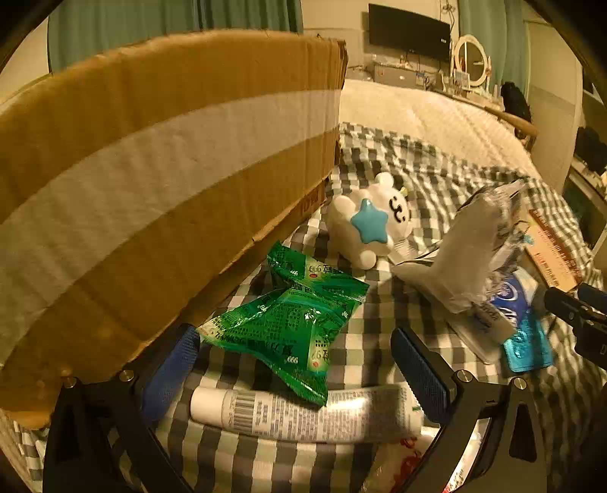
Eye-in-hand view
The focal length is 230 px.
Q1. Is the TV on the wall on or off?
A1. The TV screen is dark, so it looks switched off.

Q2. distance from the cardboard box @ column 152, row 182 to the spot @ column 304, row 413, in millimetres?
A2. 107 millimetres

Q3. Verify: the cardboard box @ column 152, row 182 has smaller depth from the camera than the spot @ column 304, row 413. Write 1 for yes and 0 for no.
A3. 1

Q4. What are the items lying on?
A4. They are lying on a black and white checked cloth.

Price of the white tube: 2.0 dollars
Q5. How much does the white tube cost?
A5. The white tube costs 2.0 dollars.

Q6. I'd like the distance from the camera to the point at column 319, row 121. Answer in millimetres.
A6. 123 millimetres

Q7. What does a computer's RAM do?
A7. RAM temporarily holds the data and programs that the computer is currently using.

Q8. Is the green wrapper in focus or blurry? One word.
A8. Focus

